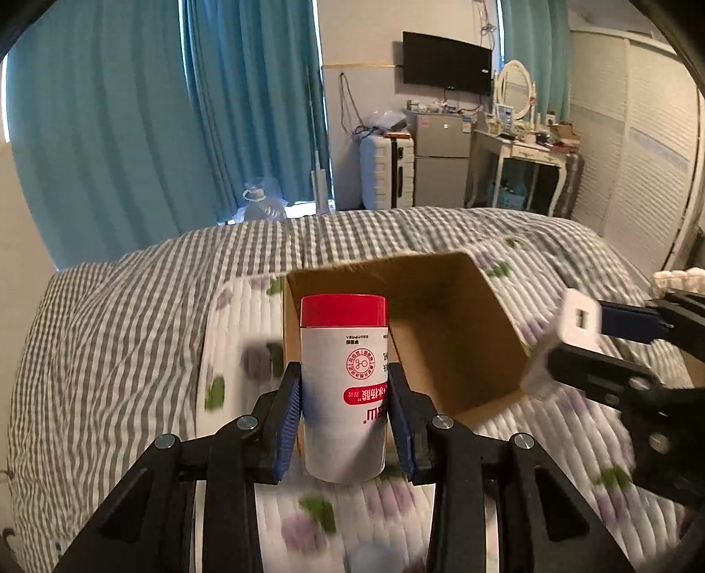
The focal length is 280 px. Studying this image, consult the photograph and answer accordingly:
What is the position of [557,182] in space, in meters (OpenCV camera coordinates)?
(1.690, -0.874, 1.726)

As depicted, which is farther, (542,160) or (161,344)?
(542,160)

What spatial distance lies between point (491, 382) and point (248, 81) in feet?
7.151

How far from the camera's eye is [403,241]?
0.498m

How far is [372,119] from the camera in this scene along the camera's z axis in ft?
5.492

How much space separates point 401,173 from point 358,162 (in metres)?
0.475

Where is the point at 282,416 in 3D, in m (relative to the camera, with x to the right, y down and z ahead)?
(-0.021, 0.039, 0.075)

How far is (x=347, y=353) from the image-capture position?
0.297 feet

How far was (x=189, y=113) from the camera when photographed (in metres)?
1.396

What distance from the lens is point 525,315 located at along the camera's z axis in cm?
34.2

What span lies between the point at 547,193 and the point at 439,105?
1.232 metres

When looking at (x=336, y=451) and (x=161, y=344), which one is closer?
(x=336, y=451)

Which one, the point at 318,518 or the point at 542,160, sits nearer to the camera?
the point at 318,518

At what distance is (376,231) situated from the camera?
1.693 ft

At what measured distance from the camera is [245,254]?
46.1cm

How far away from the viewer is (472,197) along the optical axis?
207.1cm

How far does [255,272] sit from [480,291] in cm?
33.3

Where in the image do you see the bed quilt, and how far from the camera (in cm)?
[127, 306], 31.6 cm
